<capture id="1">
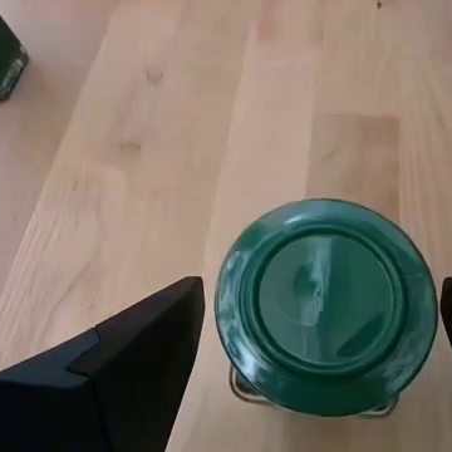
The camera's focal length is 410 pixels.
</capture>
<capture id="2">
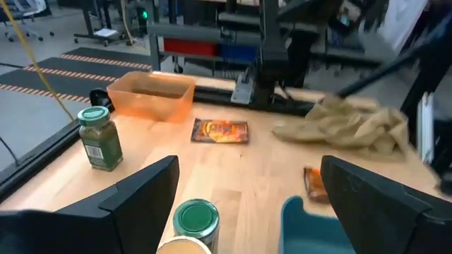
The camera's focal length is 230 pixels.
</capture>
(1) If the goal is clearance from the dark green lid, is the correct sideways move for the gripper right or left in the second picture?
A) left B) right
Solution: B
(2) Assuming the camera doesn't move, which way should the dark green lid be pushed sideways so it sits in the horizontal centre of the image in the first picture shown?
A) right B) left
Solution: B
